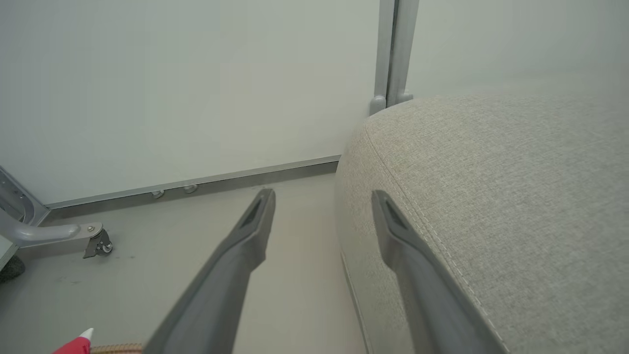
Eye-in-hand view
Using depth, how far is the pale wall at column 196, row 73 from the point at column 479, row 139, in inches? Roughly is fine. 21 inches.
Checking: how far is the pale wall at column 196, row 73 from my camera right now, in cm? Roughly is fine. 50 centimetres.
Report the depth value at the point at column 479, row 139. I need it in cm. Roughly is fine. 23 centimetres.
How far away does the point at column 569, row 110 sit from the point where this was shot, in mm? 234 millimetres.
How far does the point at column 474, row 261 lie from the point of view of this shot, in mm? 161 millimetres.
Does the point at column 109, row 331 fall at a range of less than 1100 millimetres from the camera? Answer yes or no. Yes.
